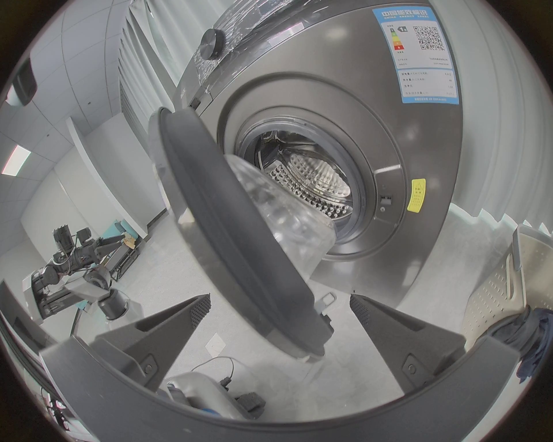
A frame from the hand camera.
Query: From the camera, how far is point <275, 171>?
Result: ~644 mm
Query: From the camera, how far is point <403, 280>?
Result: ~278 mm
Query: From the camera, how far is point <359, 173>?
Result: ~206 mm
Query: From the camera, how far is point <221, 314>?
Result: ~674 mm
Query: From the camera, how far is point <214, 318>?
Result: ~667 mm
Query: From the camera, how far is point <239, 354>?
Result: ~489 mm
